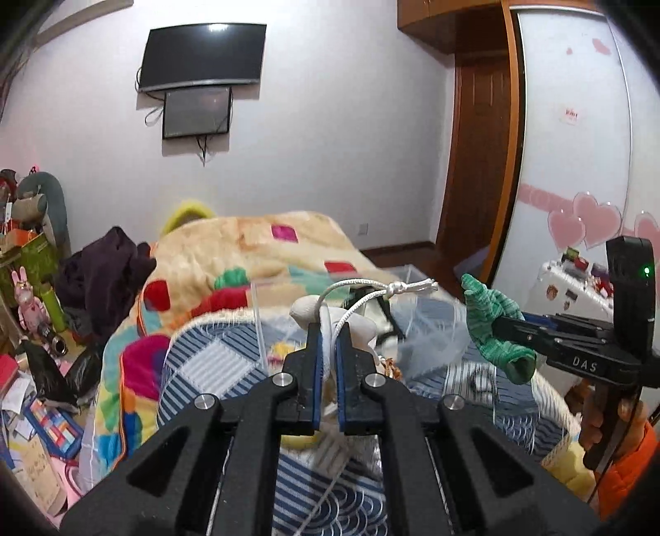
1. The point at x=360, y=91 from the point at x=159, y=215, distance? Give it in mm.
1565mm.
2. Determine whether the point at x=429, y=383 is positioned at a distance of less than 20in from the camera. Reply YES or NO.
YES.
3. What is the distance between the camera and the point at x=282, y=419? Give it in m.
0.064m.
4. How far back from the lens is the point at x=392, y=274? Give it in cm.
40.2cm.
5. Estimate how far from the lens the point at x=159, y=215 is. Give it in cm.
124.9cm.
